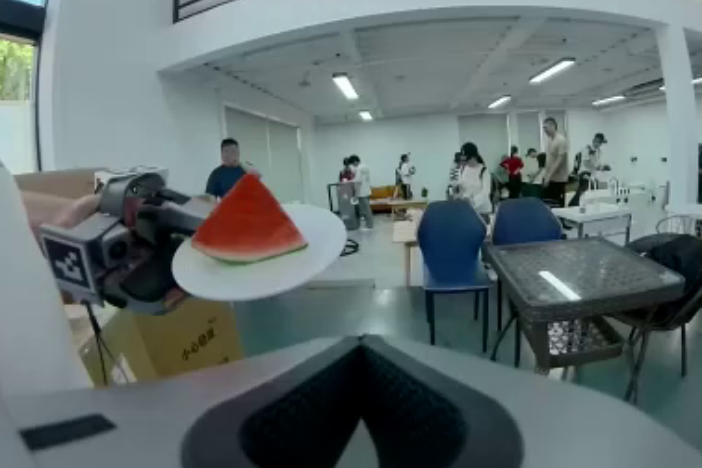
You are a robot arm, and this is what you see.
In the real world, how wide is the watermelon at x=247, y=223? Reply in plain English.
Answer:
Around 0.064 meters across.
What's the range from the camera to the plate at x=305, y=266? Reply in plain English.
Answer:
Approximately 0.213 meters.
What distance separates the watermelon at x=247, y=223 from the camera? Reply in plain English.
Answer:
About 0.218 meters from the camera.
